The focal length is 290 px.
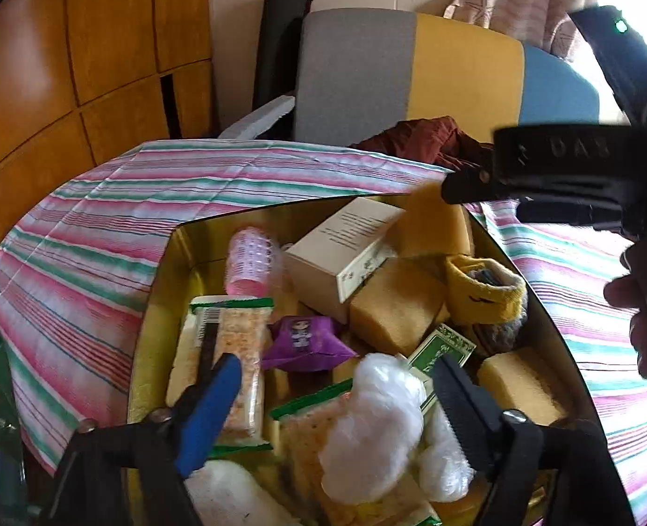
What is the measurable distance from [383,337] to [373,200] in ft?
0.416

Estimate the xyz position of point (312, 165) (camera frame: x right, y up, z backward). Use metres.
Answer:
(-0.017, 0.149, -0.421)

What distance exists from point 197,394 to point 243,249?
0.544 feet

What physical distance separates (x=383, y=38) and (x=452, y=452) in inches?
40.19

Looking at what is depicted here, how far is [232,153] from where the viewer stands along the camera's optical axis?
474 mm

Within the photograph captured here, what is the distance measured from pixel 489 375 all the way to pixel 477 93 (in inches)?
36.15

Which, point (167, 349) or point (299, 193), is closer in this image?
point (167, 349)

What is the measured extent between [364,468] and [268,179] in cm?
37.1

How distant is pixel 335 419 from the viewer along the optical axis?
146 millimetres

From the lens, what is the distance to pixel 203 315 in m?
0.181

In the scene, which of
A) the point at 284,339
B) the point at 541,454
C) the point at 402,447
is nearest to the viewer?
the point at 541,454

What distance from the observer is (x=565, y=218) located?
5.49 inches

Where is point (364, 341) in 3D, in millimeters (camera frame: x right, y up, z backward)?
(29, -57, -203)

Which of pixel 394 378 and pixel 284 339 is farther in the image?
pixel 284 339

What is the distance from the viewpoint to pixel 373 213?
235 mm

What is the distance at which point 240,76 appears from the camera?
1.088 m

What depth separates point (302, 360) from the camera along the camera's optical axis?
165mm

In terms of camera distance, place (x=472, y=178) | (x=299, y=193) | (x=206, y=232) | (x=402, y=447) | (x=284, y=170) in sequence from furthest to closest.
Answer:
(x=284, y=170) > (x=299, y=193) > (x=206, y=232) > (x=472, y=178) > (x=402, y=447)

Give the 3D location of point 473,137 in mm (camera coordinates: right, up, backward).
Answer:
(490, 422, -791)

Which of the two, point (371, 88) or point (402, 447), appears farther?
point (371, 88)

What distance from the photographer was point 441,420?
0.124 metres

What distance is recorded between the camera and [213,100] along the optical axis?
1.142m

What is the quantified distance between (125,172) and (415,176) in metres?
0.552
